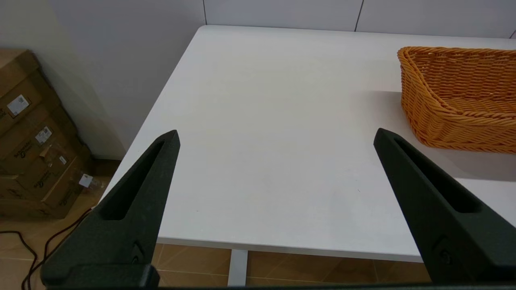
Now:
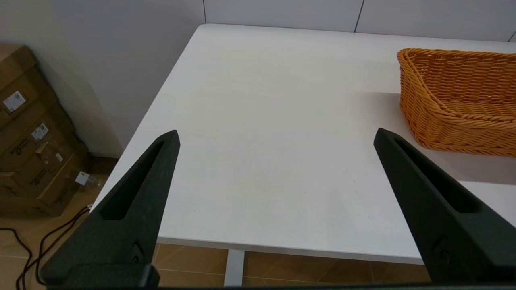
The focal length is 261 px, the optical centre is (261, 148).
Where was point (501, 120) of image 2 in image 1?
[502, 117]
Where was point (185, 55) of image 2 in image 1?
[186, 56]
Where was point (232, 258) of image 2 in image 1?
[235, 258]
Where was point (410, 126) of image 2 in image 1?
[411, 124]
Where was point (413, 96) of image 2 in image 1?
[413, 94]
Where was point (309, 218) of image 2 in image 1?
[311, 217]
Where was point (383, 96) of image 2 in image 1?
[384, 95]
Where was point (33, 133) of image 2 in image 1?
[37, 137]
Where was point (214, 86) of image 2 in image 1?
[215, 87]
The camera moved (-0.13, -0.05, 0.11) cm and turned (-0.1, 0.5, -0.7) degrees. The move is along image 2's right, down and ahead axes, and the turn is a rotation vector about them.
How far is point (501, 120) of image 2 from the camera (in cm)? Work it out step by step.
In image 1: (502, 117)
Lens distortion: small
With the camera's turn undone = (502, 117) rotated by (0.1, -0.5, 0.7) degrees = (498, 120)
Shift in x = 498 - 501 = -3 px, too small to triangulate
Depth ~ 31.6 cm
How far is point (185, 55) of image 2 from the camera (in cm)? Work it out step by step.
In image 1: (186, 56)
Lens distortion: small
With the camera's turn undone = (186, 56) rotated by (0.1, -0.5, 0.7) degrees = (185, 54)
Shift in y = 54 - 55 = -1 px, too small to triangulate
Depth ~ 56.0 cm
